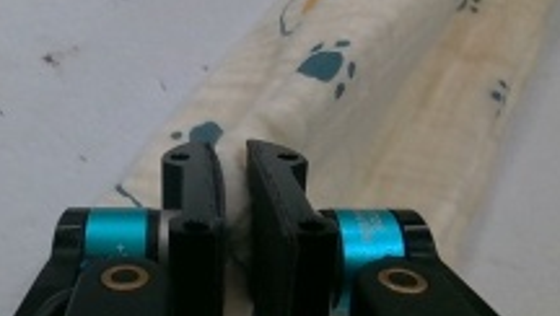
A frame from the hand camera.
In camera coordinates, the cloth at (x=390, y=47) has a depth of 0.182 meters.
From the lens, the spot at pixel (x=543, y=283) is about 0.167 meters away.
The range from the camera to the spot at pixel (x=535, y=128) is 0.206 meters.
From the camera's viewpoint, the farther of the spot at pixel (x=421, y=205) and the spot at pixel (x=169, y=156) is the spot at pixel (x=421, y=205).
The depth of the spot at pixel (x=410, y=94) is 0.196 meters.
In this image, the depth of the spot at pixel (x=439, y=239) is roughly 0.164 meters.
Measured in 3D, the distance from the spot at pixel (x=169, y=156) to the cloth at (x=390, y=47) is 0.101 meters.
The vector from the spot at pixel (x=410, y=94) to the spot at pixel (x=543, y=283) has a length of 0.068 meters.
